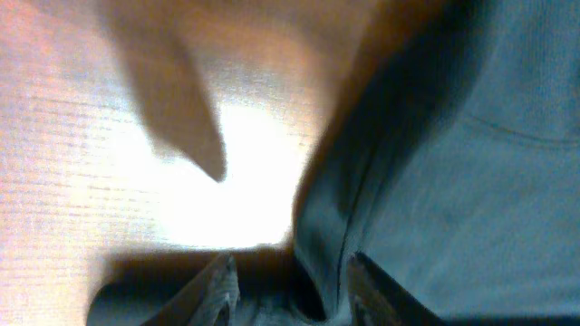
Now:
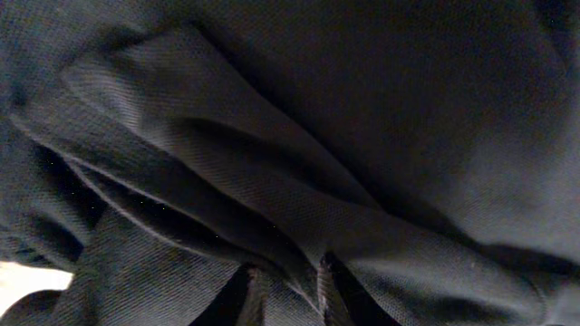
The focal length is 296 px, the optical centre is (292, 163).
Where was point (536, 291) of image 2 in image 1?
out of view
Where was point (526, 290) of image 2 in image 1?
out of view
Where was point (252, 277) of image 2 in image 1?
on the gripper
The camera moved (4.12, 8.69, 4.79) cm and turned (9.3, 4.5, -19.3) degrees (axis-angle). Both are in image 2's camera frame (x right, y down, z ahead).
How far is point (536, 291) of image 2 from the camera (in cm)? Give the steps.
Match in image 1: out of view, so can't triangulate
Depth ≈ 11.1 cm
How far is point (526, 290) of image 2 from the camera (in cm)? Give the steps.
Match in image 1: out of view, so can't triangulate
Depth ≈ 10.9 cm
